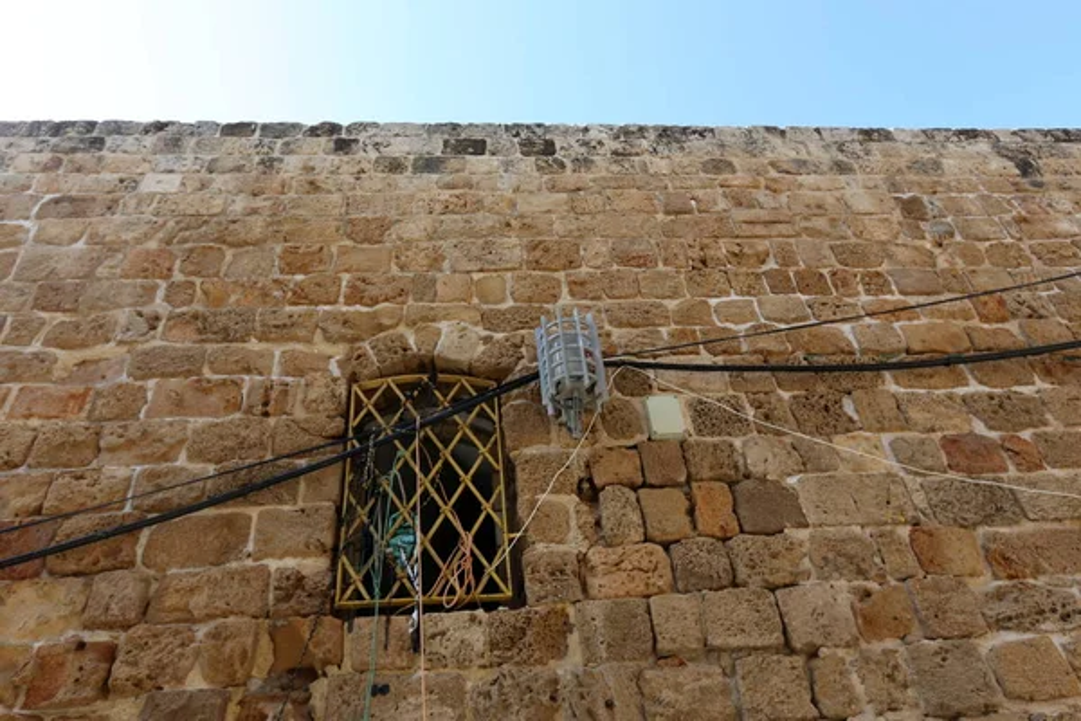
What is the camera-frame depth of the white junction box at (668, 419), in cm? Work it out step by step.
Edge pixels: (665, 394), (665, 439)
True span parallel to the image plane ≈ 20.8 cm
Apparent span = 439 − 394 = 45 px
Focal length ≈ 690 px
Distance = focal length × true span ÷ apparent span = 690 × 20.8 ÷ 45 = 318.9 cm
